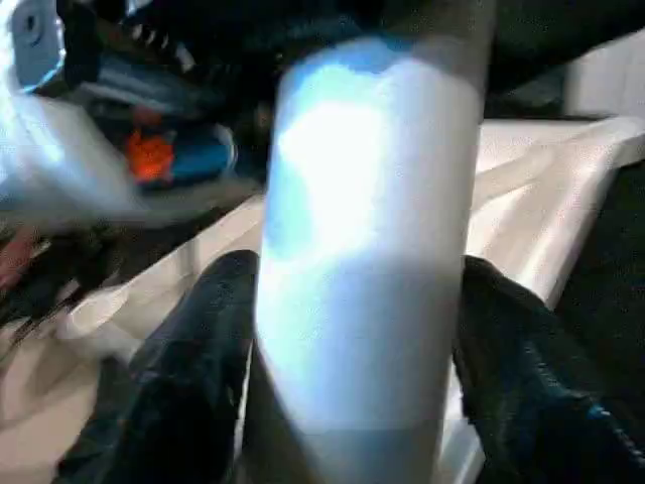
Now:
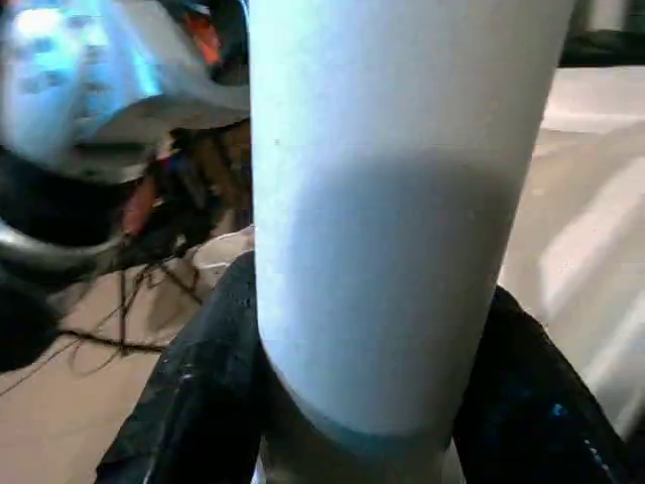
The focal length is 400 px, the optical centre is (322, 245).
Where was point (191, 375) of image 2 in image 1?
on the gripper
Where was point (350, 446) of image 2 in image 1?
out of view
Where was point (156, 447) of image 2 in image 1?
on the gripper
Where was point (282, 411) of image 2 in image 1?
on the gripper
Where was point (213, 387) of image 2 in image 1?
on the gripper
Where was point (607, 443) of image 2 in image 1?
on the gripper
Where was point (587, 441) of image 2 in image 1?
on the gripper
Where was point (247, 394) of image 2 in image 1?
on the gripper
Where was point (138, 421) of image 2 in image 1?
on the gripper
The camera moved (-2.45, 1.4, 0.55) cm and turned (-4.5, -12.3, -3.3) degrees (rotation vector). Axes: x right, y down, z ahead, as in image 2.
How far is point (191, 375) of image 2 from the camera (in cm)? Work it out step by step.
Match in image 1: it moves with the camera, so can't triangulate
Estimated depth: about 6.1 cm
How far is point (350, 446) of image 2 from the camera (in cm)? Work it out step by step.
Match in image 1: out of view, so can't triangulate
Estimated depth: about 7.1 cm
